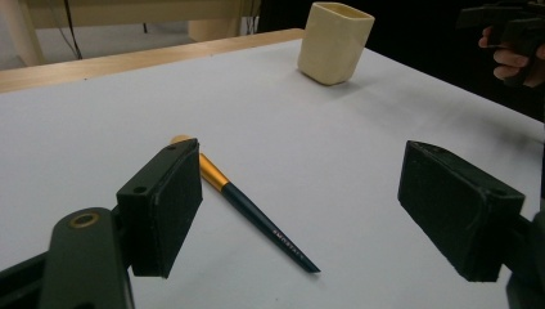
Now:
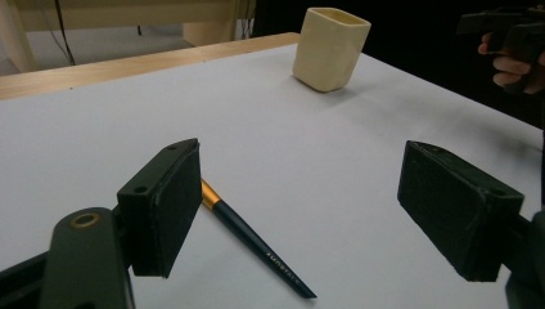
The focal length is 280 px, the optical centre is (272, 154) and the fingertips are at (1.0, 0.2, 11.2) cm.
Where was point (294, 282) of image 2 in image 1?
[299, 257]
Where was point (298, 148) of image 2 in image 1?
[303, 138]
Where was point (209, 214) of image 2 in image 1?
[218, 195]
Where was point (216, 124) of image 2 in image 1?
[222, 114]
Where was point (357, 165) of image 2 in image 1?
[361, 154]
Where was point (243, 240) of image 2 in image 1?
[251, 219]
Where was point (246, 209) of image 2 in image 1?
[253, 191]
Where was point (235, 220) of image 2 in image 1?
[243, 201]
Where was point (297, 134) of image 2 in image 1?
[302, 124]
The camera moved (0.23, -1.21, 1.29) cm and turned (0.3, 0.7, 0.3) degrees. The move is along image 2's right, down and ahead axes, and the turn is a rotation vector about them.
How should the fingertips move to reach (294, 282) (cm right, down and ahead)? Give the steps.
In image 1: (299, 257)
Lens distortion: small
Corrected for the turn = (299, 257) rotated by (-0.3, -0.7, -0.3) degrees = (296, 258)
Parallax in y = 258 − 282 = -24 px
Pixels from centre = 258 − 154 = 104 px
Depth = (focal length × move down − pixels from centre × move ahead) / parallax = (280 × (-1.21) − 104 × 1.29) / (-24) = (-338.8 − 134.16) / (-24) = -472.96 / (-24) = 19.7 cm
Right of the camera = (x − centre x) × depth / focal length = (294 − 272) × 19.7 / 280 = 1.5 cm
Down from the camera = (y − centre y) × depth / focal length = (282 − 154) × 19.7 / 280 = 9.0 cm
Offset = (right, down, depth) − fingertips = (1.5, 9.0, 19.7) − (1.0, 0.2, 11.2) = (0.5, 8.8, 8.5) cm
Between the fingers? no
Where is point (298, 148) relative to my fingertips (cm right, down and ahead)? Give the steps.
In image 1: (303, 138)
Lens distortion: small
Corrected for the turn = (303, 138) rotated by (-0.3, -0.7, -0.3) degrees = (299, 139)
Parallax in y = 139 − 148 = -9 px, too small to triangulate
Estimated depth ≈ 33.6 cm
Right of the camera = (x − centre x) × depth / focal length = (298 − 272) × 33.6 / 280 = 3.1 cm
Down from the camera = (y − centre y) × depth / focal length = (148 − 154) × 33.6 / 280 = -0.7 cm
Offset = (right, down, depth) − fingertips = (3.1, -0.7, 33.6) − (1.0, 0.2, 11.2) = (2.1, -0.9, 22.4) cm
Between the fingers? no
